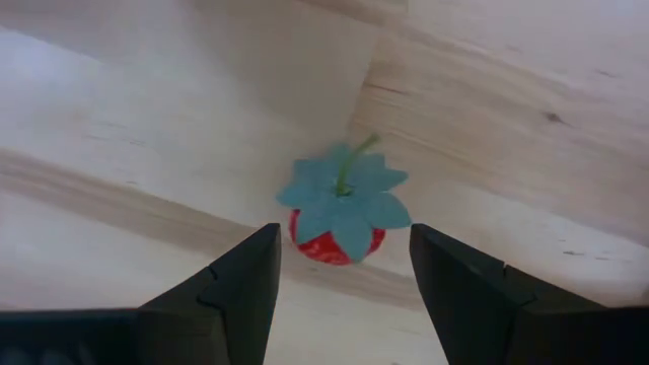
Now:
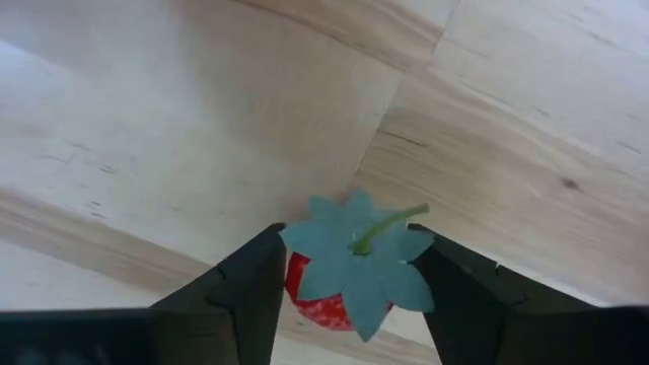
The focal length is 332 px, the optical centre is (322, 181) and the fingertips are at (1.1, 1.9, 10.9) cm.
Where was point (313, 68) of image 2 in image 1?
[301, 34]
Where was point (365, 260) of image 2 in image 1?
[348, 198]
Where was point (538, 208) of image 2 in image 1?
[527, 145]
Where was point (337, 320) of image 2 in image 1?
[335, 255]
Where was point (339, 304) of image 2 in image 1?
[331, 240]
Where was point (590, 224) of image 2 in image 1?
[578, 155]
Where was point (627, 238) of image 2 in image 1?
[617, 166]
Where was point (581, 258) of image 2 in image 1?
[575, 189]
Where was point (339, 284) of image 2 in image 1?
[327, 223]
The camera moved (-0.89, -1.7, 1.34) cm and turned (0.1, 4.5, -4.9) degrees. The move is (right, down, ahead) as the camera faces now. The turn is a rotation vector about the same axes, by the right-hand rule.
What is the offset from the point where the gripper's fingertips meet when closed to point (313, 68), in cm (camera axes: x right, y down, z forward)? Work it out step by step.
In image 1: (301, 34)
Lens distortion: small
Corrected for the turn = (301, 34) rotated by (-0.1, -4.5, 4.9) degrees = (287, 31)
Disparity in y = 31 - 68 = -37 px
Pixels from centre = 31 - 181 = -150 px
Depth = (focal length * move down - pixels from centre * move ahead) / disparity = (332 * (-1.7) - (-150) * 1.34) / (-37) = (-564.4 - (-201)) / (-37) = -363.4 / (-37) = 9.8 cm
Right of the camera = (x - centre x) * depth / focal length = (313 - 322) * 9.8 / 332 = -0.3 cm
Down from the camera = (y - centre y) * depth / focal length = (68 - 181) * 9.8 / 332 = -3.3 cm
From the fingertips = (right, down, depth) - fingertips = (-0.3, -3.3, 9.8) - (1.1, 1.9, 10.9) = (-1.4, -5.2, -1.1) cm
Between the fingers? no
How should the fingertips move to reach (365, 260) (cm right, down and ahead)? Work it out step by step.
In image 1: (348, 198)
Lens distortion: small
Corrected for the turn = (348, 198) rotated by (-0.1, -4.5, 4.9) degrees = (320, 200)
Disparity in y = 200 - 260 = -60 px
Pixels from centre = 200 - 181 = 19 px
Depth = (focal length * move down - pixels from centre * move ahead) / disparity = (332 * (-1.7) - 19 * 1.34) / (-60) = (-564.4 - 25.46) / (-60) = -589.86 / (-60) = 9.8 cm
Right of the camera = (x - centre x) * depth / focal length = (365 - 322) * 9.8 / 332 = 1.3 cm
Down from the camera = (y - centre y) * depth / focal length = (260 - 181) * 9.8 / 332 = 2.3 cm
From the fingertips = (right, down, depth) - fingertips = (1.3, 2.3, 9.8) - (1.1, 1.9, 10.9) = (0.2, 0.4, -1.1) cm
Between the fingers? yes
